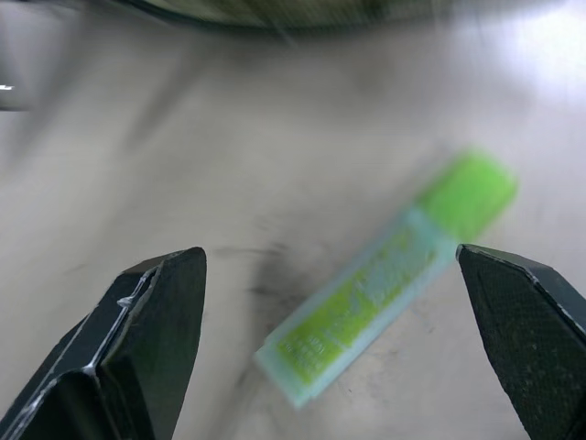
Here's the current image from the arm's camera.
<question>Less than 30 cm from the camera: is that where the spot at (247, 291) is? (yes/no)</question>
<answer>yes</answer>
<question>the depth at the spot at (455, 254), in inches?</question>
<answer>~4.2 in</answer>
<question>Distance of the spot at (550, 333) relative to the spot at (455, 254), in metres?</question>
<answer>~0.043 m</answer>
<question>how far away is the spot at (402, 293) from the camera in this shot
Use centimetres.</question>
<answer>~10.7 cm</answer>
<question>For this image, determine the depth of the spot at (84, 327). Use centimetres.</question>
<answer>~6.0 cm</answer>
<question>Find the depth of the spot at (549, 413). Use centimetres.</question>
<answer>~6.5 cm</answer>
